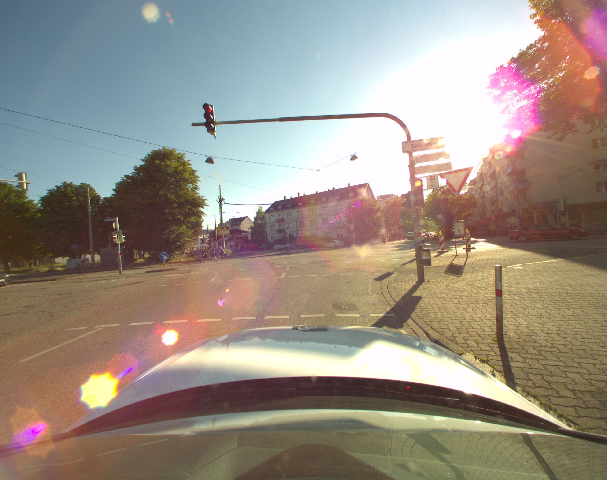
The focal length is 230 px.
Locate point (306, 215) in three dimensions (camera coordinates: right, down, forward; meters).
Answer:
(-0.33, -7.50, 73.79)

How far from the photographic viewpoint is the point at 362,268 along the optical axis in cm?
1054

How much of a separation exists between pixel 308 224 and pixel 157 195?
48.5 meters

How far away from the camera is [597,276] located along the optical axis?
548 centimetres

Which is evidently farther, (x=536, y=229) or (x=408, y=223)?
(x=408, y=223)

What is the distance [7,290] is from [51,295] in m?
7.27

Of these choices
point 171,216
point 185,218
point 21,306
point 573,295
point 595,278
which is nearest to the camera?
point 573,295

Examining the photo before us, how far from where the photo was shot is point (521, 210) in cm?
3021

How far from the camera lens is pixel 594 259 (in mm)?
7514

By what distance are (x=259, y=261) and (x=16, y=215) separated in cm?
4276

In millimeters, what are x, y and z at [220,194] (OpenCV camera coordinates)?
(-12747, -6400, 33273)

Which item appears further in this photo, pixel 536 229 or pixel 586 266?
pixel 536 229

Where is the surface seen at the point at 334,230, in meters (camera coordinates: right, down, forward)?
(7.99, -2.31, 69.10)

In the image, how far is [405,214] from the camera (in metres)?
75.2

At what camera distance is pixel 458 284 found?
610 cm

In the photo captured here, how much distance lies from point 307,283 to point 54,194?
1840 inches

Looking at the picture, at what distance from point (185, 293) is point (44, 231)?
45508 millimetres

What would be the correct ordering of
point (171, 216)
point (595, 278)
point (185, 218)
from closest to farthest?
point (595, 278), point (171, 216), point (185, 218)

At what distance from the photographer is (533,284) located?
536 centimetres

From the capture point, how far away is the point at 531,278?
233 inches

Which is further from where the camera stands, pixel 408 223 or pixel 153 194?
pixel 408 223

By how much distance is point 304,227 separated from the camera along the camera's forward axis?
74265mm

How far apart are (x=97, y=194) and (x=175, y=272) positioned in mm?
38988
